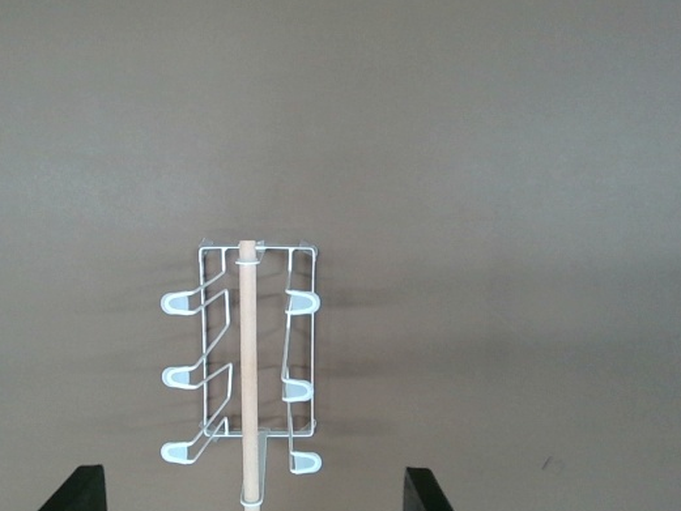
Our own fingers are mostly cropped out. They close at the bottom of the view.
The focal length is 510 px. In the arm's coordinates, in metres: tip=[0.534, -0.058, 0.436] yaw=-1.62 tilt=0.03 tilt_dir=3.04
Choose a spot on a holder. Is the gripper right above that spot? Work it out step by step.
Holder: at (299, 391)
Where the gripper would land: (278, 313)
Offset right in the image ≈ 0.020 m
Offset up in the image ≈ -0.049 m
Image right, in the arm's axes = (cos(yaw), sin(yaw)) = (cos(-1.62), sin(-1.62)) = (-0.049, -0.999)
Image up, in the arm's axes = (-sin(yaw), cos(yaw)) = (0.999, -0.049)
Move = offset right × image right + offset up × image up = 0.020 × (-0.049, -0.999) + (-0.049) × (0.999, -0.049) = (-0.050, -0.018) m
Target = tip + move = (0.534, -0.058) + (-0.050, -0.018) = (0.484, -0.076) m
Distance to move = √((-0.050)² + (-0.018)²) = 0.053 m
Lined up (within 0.02 m)? 0.053 ≥ 0.02, so no
